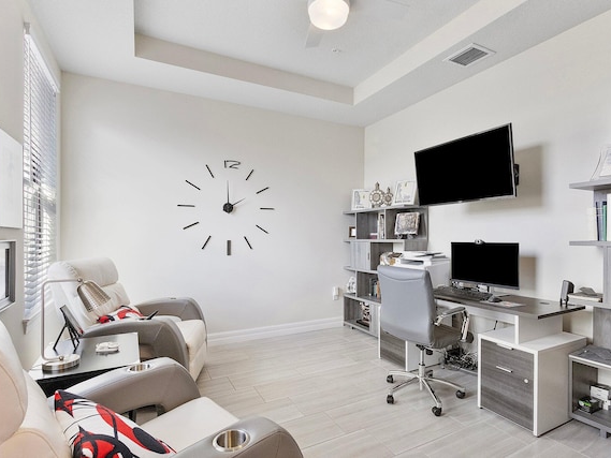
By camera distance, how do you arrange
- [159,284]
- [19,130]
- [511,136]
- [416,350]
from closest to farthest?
[19,130] → [511,136] → [416,350] → [159,284]

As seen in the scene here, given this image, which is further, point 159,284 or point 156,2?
point 159,284

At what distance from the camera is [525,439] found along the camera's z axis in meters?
2.07

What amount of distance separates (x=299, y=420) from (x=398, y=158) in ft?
9.95

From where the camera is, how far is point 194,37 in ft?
10.0

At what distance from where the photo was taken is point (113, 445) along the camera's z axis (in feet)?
3.00

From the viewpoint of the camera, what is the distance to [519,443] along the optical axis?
2032 millimetres

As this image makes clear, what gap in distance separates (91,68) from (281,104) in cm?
183

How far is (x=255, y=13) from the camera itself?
8.89 ft

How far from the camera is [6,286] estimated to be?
5.98 ft

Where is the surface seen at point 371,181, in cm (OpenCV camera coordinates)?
(87, -63, 469)

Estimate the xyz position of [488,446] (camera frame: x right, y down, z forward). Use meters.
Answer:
(1.05, 1.25, 2.01)

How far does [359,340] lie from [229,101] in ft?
10.1

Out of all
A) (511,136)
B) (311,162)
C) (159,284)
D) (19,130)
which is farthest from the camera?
(311,162)

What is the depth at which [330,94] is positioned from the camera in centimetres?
390

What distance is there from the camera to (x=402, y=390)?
8.99 feet

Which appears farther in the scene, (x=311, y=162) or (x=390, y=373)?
(x=311, y=162)

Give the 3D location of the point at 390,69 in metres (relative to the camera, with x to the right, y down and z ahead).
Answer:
(0.83, -1.56, 3.45)

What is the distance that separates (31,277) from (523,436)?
3317mm

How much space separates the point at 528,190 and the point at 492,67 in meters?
1.17

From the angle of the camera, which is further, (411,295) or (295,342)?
(295,342)

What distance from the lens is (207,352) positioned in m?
3.69

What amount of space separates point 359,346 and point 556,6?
3292mm
